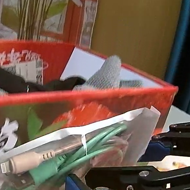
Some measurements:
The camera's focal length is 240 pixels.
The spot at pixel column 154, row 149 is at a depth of 21.2 cm.
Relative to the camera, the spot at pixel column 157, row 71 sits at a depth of 85.5 cm.
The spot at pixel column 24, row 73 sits 39.4 cm from the camera.
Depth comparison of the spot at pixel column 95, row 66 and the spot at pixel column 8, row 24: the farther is the spot at pixel column 8, row 24.
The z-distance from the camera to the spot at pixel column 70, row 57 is 45.0 cm.
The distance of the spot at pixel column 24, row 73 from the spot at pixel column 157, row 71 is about 57.7 cm.
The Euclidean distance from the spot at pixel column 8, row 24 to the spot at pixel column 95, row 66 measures 28.0 cm.
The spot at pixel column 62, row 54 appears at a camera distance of 43.6 cm.
